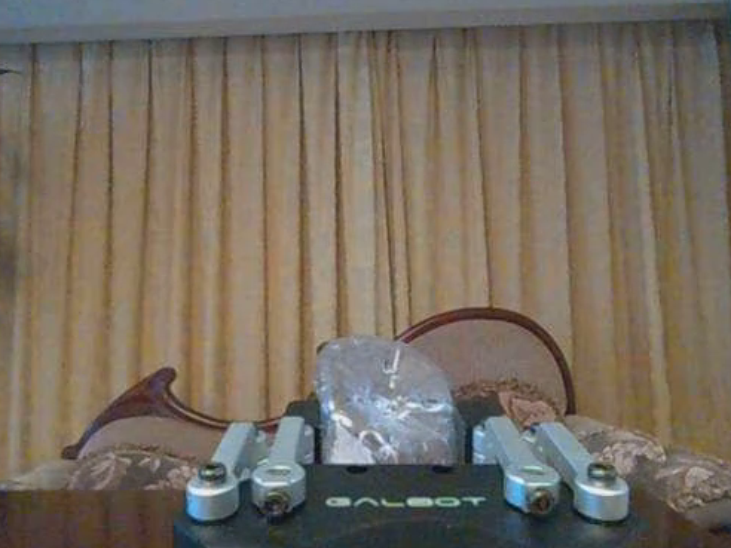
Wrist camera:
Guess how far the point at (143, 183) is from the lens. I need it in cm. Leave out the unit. 257.6
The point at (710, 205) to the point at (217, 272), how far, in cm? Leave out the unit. 214.7
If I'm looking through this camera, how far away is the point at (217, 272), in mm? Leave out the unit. 2508
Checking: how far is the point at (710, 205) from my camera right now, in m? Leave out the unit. 2.516
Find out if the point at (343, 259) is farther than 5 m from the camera No.
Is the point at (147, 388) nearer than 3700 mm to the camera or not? Yes.
